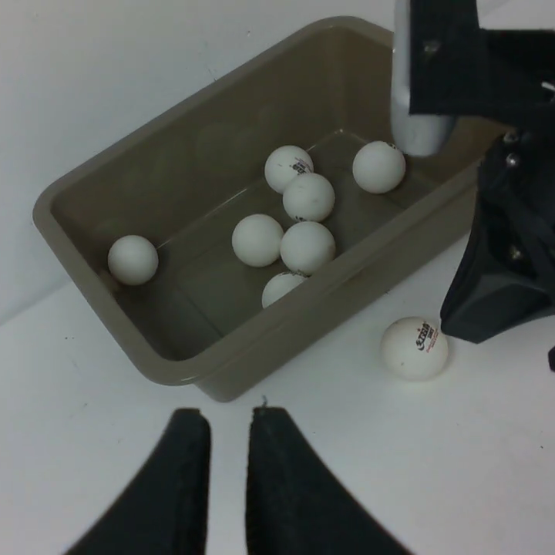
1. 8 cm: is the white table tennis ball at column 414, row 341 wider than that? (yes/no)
no
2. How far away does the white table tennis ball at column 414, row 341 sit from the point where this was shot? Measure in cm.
It's 41.7 cm away.
